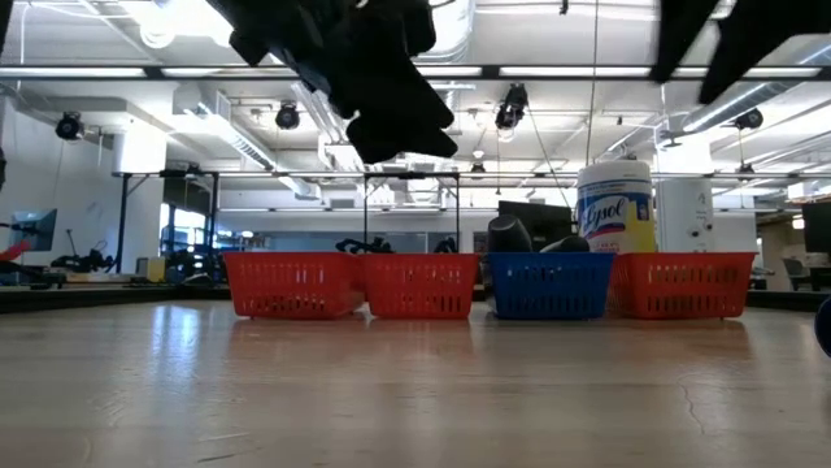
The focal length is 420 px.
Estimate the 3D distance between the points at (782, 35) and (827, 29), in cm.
4.3
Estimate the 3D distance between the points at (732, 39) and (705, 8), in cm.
7.4
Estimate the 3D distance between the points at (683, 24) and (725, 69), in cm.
7.0
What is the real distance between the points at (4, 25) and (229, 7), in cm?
23.5
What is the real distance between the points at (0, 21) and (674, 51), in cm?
59.3
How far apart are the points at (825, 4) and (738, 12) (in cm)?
5.1
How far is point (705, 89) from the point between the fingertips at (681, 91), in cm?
2.8
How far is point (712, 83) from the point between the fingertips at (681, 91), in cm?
3.0
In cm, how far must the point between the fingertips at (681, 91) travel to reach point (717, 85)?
3.0
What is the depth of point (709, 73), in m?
0.338
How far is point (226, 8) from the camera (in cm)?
37.5
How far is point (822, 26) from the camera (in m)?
0.315
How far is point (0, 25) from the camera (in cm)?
40.5
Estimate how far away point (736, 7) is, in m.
0.335
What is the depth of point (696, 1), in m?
0.279
